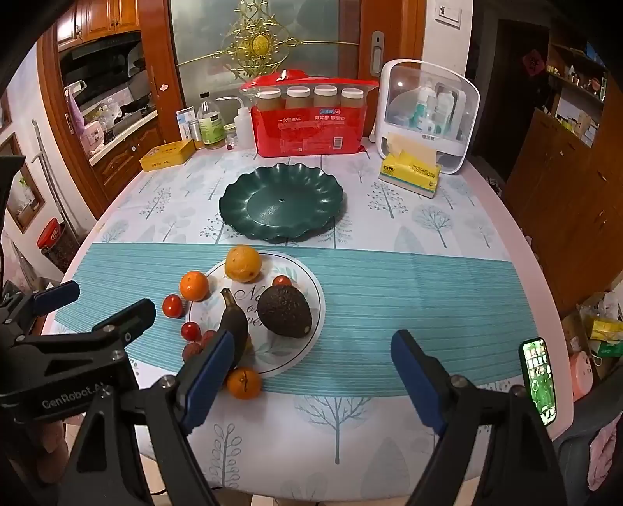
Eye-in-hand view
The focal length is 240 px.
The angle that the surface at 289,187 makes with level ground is 3 deg.
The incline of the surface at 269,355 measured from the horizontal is 0 deg.
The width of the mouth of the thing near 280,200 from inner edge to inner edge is 21.7 cm.
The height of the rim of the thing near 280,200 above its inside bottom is 1.8 cm.
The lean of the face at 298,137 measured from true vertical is 8 deg.
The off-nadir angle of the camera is 40 deg.
